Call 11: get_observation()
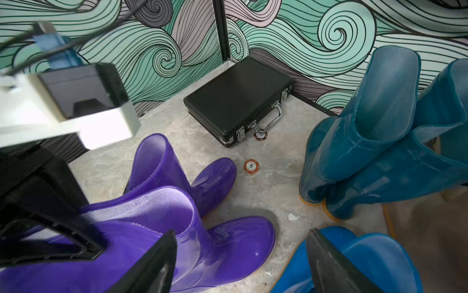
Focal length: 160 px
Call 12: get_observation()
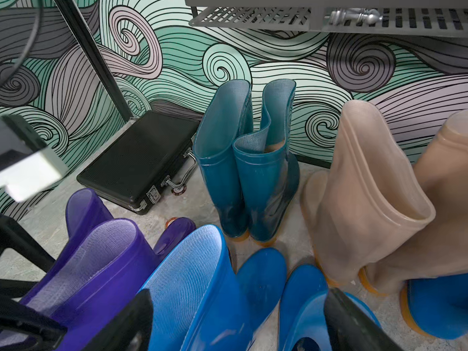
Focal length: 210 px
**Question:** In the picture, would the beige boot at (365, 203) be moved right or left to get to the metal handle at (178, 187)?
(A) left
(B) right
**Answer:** A

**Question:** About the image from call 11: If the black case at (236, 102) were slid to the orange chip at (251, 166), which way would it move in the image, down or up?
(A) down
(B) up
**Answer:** A

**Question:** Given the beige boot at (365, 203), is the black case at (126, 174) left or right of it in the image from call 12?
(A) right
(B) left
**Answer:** B

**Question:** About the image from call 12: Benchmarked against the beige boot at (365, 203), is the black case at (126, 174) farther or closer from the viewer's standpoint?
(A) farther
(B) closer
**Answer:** A

